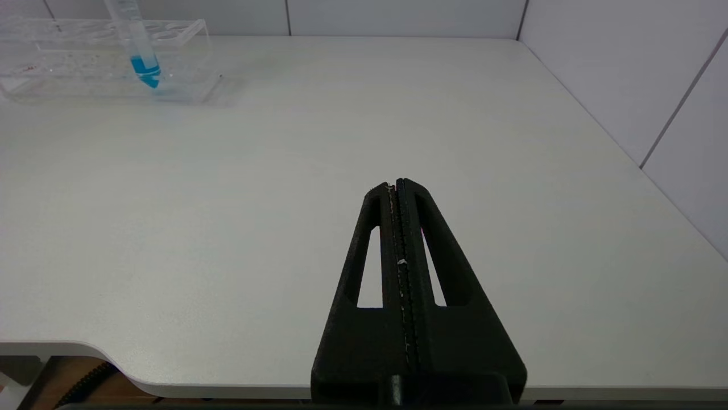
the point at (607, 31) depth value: 18.1 inches.
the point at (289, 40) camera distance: 27.2 inches.
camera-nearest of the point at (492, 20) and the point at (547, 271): The point at (547, 271).
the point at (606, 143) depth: 17.4 inches.
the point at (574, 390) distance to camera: 9.2 inches.
